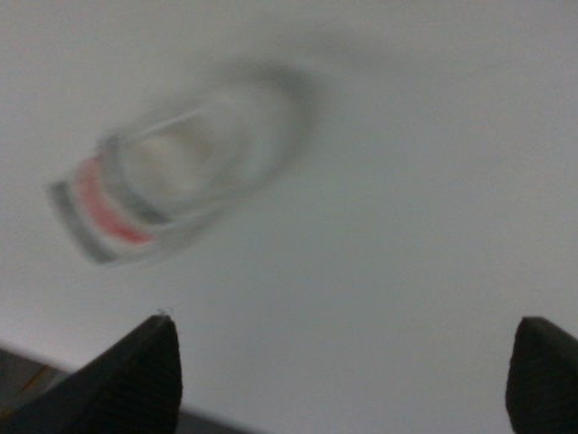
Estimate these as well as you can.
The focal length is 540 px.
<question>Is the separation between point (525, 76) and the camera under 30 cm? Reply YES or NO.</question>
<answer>YES</answer>
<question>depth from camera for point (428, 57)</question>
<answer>about 22.1 cm</answer>
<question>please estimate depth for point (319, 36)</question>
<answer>about 23.0 cm</answer>
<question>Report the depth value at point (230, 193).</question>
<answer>about 24.4 cm</answer>
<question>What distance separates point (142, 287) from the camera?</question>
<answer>about 26.2 cm</answer>
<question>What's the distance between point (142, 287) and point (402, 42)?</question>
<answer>about 16.2 cm</answer>
